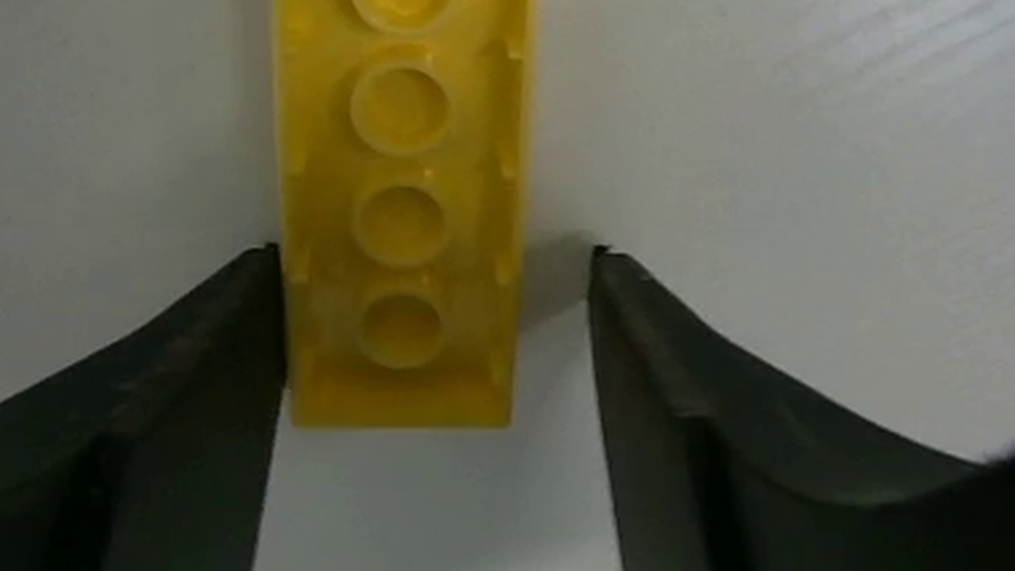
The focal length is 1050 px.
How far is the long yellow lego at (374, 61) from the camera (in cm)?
12.8
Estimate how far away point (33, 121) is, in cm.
14.0
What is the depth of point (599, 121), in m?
0.14
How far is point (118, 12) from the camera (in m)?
0.14
